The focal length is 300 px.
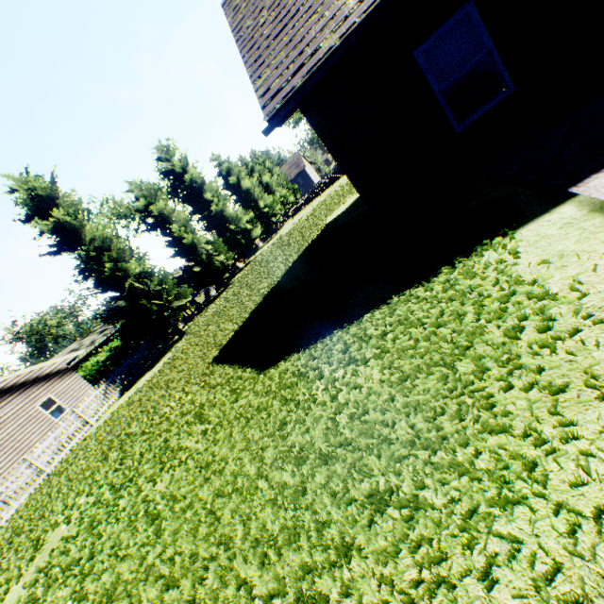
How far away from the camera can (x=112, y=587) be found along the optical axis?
11.4 ft

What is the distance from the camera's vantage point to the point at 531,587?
145 cm

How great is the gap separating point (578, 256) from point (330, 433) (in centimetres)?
277

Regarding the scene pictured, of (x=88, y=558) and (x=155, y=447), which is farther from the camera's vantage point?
(x=155, y=447)

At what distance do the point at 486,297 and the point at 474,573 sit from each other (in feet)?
7.65

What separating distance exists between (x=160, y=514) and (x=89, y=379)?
2642cm

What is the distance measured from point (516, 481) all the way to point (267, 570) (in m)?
1.96

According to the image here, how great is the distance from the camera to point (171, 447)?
18.2 feet

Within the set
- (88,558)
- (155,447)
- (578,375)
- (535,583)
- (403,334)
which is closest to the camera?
(535,583)

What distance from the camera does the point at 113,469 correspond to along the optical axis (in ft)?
22.0

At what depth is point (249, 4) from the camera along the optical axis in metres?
8.12

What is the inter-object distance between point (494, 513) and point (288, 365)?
134 inches

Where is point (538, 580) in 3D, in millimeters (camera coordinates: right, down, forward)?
(1080, 1274, 1380)

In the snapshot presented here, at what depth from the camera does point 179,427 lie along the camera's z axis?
6.03 m

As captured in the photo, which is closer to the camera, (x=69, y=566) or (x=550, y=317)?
(x=550, y=317)

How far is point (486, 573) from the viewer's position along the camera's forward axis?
155 centimetres

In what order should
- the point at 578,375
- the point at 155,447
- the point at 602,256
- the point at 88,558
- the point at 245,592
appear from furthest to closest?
the point at 155,447 → the point at 88,558 → the point at 602,256 → the point at 245,592 → the point at 578,375

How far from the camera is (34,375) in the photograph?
1978 cm

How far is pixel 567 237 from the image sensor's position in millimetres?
2969

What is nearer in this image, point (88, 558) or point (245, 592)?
point (245, 592)

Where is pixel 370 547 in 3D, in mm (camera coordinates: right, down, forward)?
(438, 1573, 1933)

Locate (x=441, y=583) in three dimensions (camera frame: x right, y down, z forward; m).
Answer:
(0.75, 1.52, 1.63)

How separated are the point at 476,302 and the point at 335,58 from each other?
481cm
